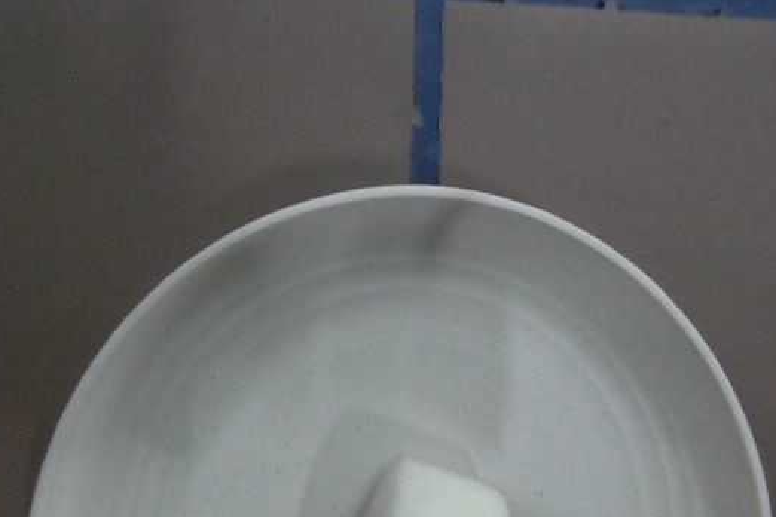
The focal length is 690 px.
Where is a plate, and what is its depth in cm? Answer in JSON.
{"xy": [449, 327], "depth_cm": 21.1}
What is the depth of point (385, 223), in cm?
19.7
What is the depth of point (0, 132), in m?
0.210
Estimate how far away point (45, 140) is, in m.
0.211
